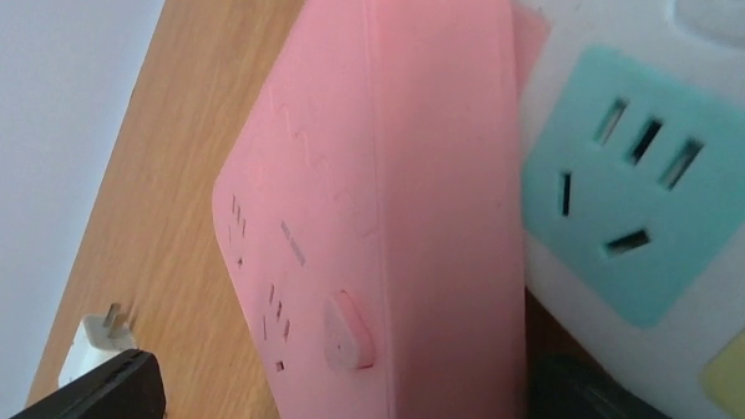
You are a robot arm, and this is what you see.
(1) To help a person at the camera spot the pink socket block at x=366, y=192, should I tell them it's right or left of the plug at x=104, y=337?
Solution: right
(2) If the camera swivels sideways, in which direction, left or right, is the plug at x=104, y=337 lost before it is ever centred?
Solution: right
